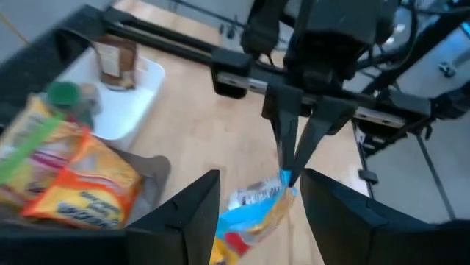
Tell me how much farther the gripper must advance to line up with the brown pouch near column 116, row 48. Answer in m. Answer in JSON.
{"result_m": 0.356}
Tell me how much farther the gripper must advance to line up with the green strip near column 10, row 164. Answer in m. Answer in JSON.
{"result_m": 0.138}
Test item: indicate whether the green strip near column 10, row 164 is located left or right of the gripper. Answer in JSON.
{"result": "left"}
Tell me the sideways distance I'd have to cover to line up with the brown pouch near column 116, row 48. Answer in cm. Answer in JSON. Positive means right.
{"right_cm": -22.9}
